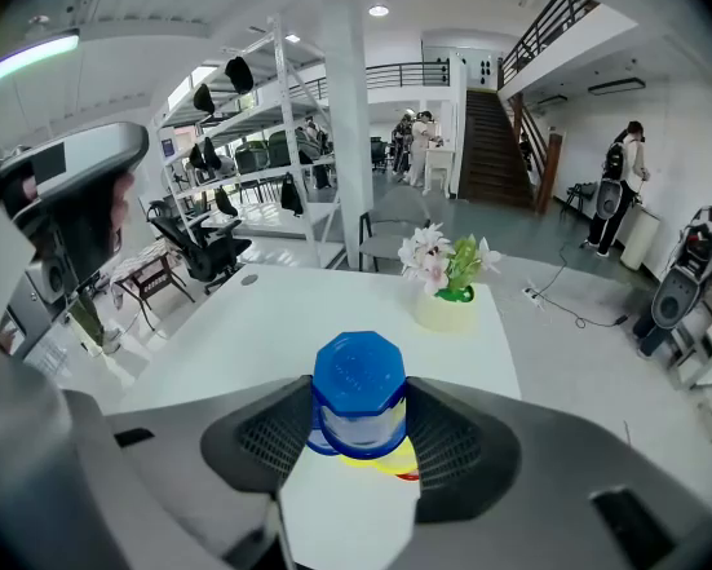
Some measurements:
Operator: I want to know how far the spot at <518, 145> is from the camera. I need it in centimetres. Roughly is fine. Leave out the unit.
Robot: 265
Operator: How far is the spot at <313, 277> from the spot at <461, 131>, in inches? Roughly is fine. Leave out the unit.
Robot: 128
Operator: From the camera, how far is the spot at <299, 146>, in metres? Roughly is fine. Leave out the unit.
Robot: 1.15
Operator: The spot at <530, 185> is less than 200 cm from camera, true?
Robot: No
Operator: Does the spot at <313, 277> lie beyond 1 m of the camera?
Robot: No
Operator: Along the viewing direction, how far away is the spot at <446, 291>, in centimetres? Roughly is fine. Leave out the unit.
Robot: 37
